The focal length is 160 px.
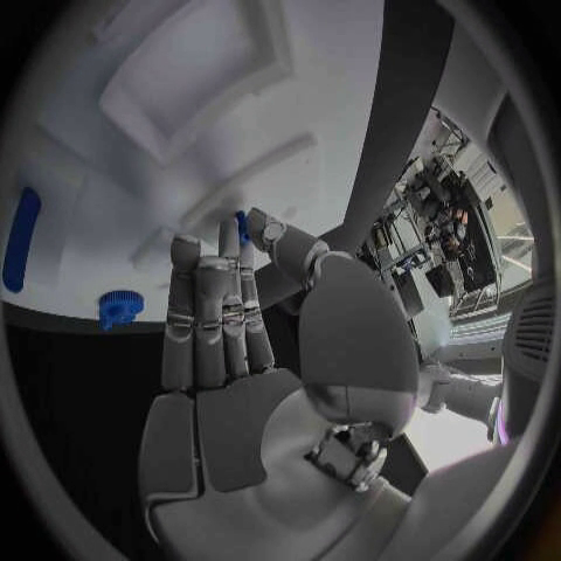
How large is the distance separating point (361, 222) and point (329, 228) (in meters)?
0.097

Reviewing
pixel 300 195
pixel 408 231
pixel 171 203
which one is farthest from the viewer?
pixel 408 231

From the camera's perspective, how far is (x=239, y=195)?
108 mm

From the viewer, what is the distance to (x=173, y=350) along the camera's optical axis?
0.072 metres

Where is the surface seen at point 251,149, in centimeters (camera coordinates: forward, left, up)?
(8.5, 1.5, 6.6)

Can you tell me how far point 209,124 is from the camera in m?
0.061

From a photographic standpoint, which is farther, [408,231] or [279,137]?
[408,231]

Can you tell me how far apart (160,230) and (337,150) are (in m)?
0.152

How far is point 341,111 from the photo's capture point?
0.077 metres

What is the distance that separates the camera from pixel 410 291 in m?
1.040

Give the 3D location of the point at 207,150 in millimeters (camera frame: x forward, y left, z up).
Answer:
(74, 39, 60)

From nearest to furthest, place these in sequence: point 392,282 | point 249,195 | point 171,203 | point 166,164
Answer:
point 166,164
point 171,203
point 249,195
point 392,282

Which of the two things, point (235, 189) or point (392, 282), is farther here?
point (392, 282)

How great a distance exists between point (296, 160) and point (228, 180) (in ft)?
0.162

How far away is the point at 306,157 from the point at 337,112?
0.113 ft

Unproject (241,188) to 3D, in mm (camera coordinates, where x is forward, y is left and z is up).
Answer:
(103, 25, 52)

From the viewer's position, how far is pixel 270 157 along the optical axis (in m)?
0.094

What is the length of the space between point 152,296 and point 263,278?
210 mm

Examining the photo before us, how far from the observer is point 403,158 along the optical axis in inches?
5.45

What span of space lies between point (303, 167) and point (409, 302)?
1.446 metres

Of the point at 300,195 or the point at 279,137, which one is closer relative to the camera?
the point at 279,137

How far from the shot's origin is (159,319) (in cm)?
26.5

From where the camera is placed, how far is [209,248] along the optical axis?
0.149m
